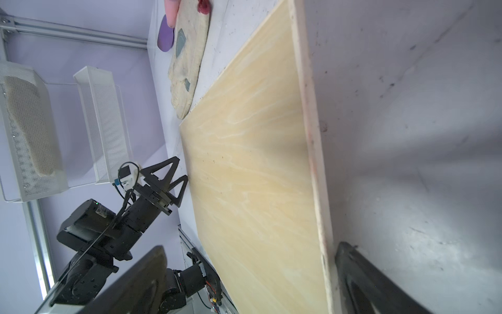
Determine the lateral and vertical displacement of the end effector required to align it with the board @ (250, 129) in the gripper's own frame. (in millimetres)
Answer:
1 millimeter to the right, 34 millimeters up
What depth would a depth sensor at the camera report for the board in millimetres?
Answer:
approx. 163 millimeters
